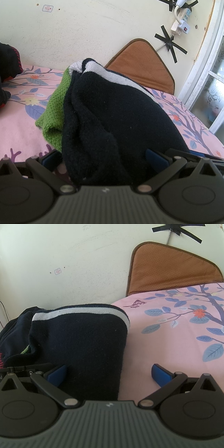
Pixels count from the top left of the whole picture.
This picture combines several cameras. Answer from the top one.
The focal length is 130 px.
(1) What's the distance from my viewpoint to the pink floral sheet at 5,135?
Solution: 0.129 m
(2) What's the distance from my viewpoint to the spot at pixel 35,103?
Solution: 0.210 m
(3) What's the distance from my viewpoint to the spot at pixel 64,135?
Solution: 0.105 m
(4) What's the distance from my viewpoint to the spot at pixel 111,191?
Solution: 0.055 m
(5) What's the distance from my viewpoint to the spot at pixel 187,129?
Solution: 0.352 m
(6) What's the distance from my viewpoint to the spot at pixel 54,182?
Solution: 0.060 m
